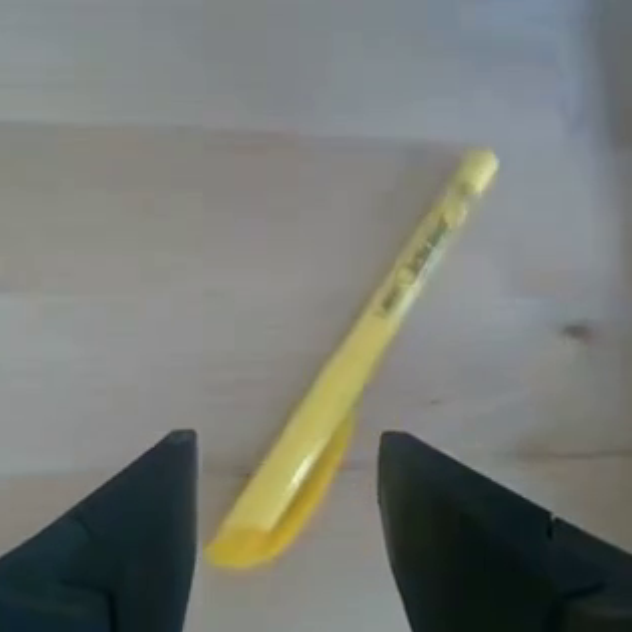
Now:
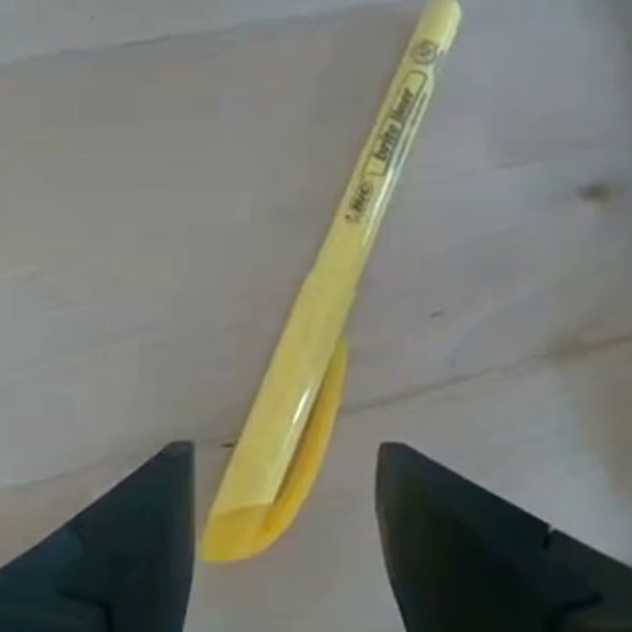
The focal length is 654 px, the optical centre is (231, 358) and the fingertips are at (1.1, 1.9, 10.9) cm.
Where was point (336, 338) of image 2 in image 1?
[348, 406]
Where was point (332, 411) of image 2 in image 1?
[334, 465]
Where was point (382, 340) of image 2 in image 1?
[386, 414]
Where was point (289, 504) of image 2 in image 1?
[288, 531]
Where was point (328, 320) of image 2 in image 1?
[345, 390]
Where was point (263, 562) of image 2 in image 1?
[261, 578]
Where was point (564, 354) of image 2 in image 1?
[530, 457]
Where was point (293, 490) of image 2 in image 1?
[293, 521]
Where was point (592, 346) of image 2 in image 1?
[555, 455]
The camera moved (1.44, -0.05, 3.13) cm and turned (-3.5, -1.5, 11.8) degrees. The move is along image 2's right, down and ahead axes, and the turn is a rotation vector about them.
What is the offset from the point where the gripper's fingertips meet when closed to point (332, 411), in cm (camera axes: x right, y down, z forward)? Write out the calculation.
Same point in image 1: (334, 465)
Lens distortion: small
Without the rotation = (334, 465) rotated by (3.5, 1.5, -11.8) degrees = (366, 400)
Shift in x = 366 − 332 = 34 px
Pixels from centre = 366 − 231 = 135 px
Depth = (focal length × move right − pixels from centre × move ahead) ÷ shift = (654 × 1.44 − 135 × 3.13) ÷ 34 = (941.76 − 422.55) ÷ 34 = 519.21 ÷ 34 = 15.3 cm
Right of the camera = (x − centre x) × depth ÷ focal length = (332 − 231) × 15.3 ÷ 654 = 2.4 cm
Down from the camera = (y − centre y) × depth ÷ focal length = (411 − 358) × 15.3 ÷ 654 = 1.2 cm
Offset = (right, down, depth) − fingertips = (2.4, 1.2, 15.3) − (1.1, 1.9, 10.9) = (1.3, -0.7, 4.4) cm
Between the fingers? no
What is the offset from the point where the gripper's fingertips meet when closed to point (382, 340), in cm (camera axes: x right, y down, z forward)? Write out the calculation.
Same point in image 1: (386, 414)
Lens distortion: small
Without the rotation = (386, 414) rotated by (3.5, 1.5, -11.8) degrees = (408, 340)
Shift in x = 408 − 382 = 26 px
Pixels from centre = 408 − 231 = 177 px
Depth = (focal length × move right − pixels from centre × move ahead) ÷ shift = (654 × 1.44 − 177 × 3.13) ÷ 26 = (941.76 − 554.01) ÷ 26 = 387.75 ÷ 26 = 14.9 cm
Right of the camera = (x − centre x) × depth ÷ focal length = (382 − 231) × 14.9 ÷ 654 = 3.4 cm
Down from the camera = (y − centre y) × depth ÷ focal length = (340 − 358) × 14.9 ÷ 654 = -0.4 cm
Offset = (right, down, depth) − fingertips = (3.4, -0.4, 14.9) − (1.1, 1.9, 10.9) = (2.3, -2.3, 4.0) cm
Between the fingers? no
